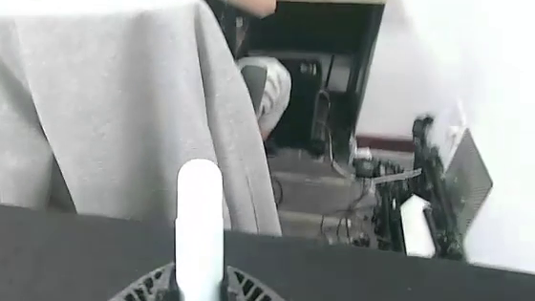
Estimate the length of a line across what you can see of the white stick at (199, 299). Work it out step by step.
True span ≈ 1.2 cm
Edges: (180, 299), (220, 299)
Apparent span = 220 - 180 = 40 px
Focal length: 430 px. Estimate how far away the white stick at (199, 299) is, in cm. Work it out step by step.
Depth = focal length * true span / apparent span = 430 * 1.2 / 40 = 12.9 cm
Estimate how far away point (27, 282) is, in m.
0.511
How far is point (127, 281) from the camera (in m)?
0.503
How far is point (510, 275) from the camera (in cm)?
47.3
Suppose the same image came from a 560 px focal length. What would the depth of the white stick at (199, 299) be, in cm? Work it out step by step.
Depth = focal length * true span / apparent span = 560 * 1.2 / 40 = 16.8 cm
